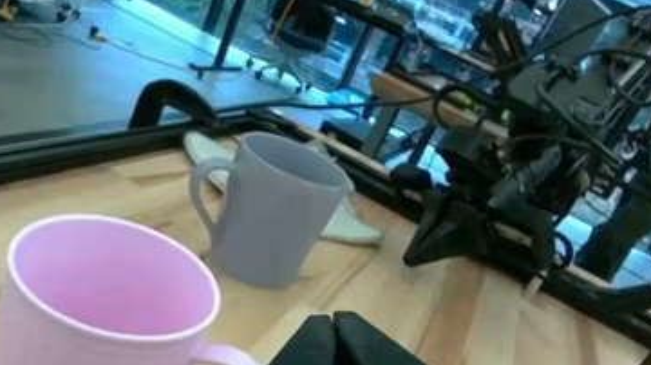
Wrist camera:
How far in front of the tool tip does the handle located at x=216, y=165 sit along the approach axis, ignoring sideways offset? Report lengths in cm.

about 32 cm

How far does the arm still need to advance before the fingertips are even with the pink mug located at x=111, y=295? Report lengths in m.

about 0.15 m

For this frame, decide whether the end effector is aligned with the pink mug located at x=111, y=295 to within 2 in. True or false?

false

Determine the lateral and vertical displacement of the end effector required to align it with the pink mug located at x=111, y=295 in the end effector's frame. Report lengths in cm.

left 9 cm, then down 6 cm

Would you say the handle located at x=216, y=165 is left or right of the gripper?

left

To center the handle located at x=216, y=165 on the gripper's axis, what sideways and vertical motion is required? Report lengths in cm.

left 5 cm, then down 4 cm

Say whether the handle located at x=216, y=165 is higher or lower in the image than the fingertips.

higher

